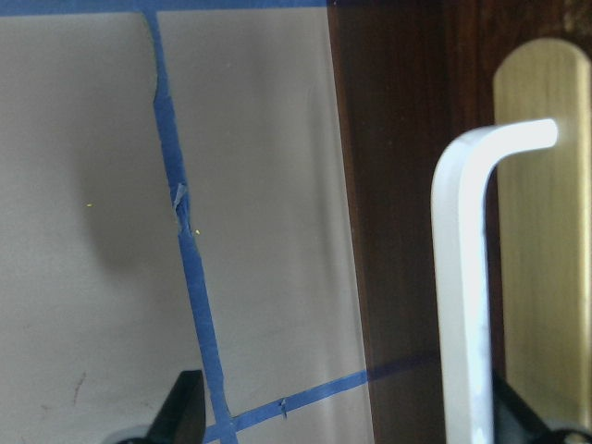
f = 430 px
handle position in the image = <460, 296>
distance from camera to the brass plate = 0.122 m
the spot at <564, 252>–the spot at <265, 103> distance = 0.177 m
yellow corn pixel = not found
